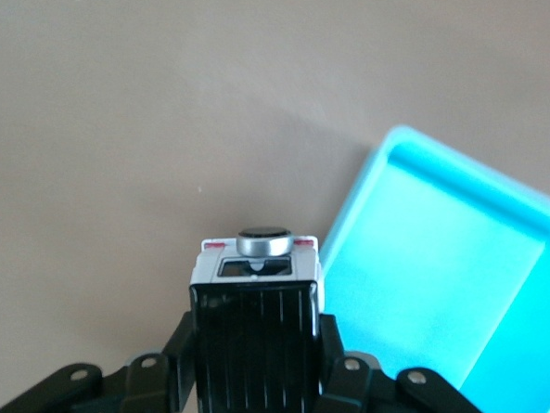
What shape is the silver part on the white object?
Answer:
Round, like a short disc
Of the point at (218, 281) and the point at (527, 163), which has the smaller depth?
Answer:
It's the point at (218, 281).
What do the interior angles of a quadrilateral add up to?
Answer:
They add up to 360 degrees.
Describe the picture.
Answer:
A black gripper is at a small white toy-like object with red marks and a round silver part, next to a bright blue container on a plain beige-grey surface.
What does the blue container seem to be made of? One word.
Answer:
Plastic
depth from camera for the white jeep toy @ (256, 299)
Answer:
Maybe 12.2cm.
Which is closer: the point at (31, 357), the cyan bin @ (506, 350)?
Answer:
The cyan bin @ (506, 350) is nearer.
